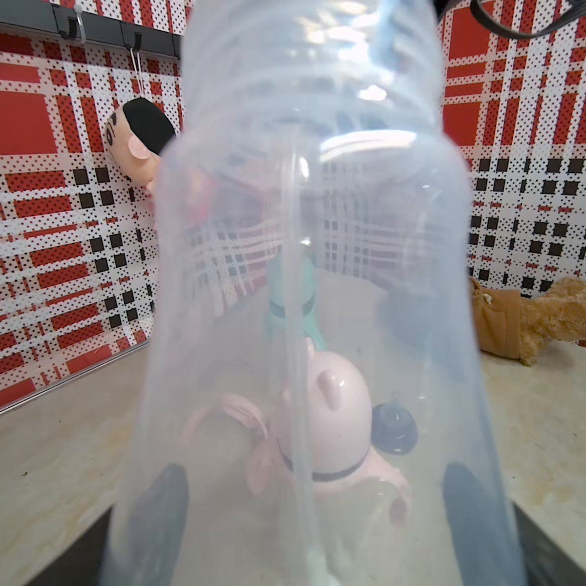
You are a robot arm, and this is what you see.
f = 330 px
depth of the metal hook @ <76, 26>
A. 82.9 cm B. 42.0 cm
B. 42.0 cm
